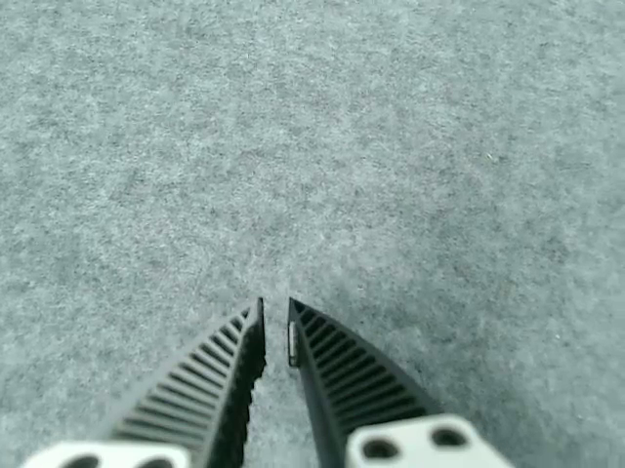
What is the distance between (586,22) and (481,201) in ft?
0.301

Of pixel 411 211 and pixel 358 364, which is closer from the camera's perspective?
pixel 358 364

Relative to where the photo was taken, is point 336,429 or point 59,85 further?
point 59,85

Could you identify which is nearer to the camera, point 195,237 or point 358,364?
point 358,364

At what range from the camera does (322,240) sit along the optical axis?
16.8 cm

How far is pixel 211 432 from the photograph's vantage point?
3.05 inches

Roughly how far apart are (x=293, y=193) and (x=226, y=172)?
0.028 metres

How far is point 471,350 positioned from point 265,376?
7.3 cm

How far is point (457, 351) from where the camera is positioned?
15.8 cm

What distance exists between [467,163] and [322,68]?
0.070m

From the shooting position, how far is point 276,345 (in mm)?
155

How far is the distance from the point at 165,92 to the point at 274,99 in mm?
44

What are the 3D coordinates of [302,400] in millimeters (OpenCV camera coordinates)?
(0, 57, 150)

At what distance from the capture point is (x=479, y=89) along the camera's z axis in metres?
0.183

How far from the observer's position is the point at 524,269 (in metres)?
0.165

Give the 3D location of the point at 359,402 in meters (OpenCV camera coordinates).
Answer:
(0.011, 0.033, 0.086)

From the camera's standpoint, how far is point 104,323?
15.4 cm

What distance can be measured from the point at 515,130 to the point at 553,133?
1.4 cm

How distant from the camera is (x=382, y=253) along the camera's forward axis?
6.61 inches

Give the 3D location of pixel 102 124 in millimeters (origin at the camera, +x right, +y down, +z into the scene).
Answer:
(-78, -41, 174)

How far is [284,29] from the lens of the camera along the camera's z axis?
18.9cm
